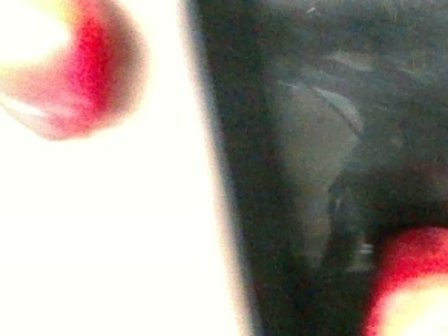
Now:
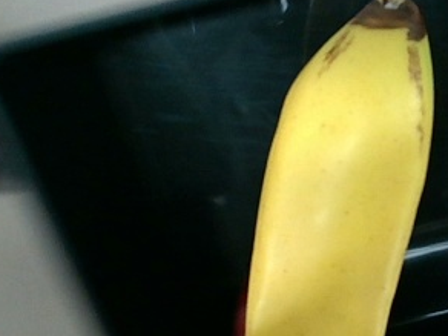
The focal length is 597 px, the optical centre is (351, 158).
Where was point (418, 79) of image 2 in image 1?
moved
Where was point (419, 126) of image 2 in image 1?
moved
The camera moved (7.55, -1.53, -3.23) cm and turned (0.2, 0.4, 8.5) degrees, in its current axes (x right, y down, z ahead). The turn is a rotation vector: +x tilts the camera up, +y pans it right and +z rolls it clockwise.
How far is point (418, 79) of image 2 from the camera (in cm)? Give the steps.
Match in image 1: it moved, so can't triangulate
Depth by eye ≈ 12.9 cm
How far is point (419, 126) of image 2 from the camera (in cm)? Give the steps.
Match in image 1: it moved, so can't triangulate
Depth by eye ≈ 12.8 cm
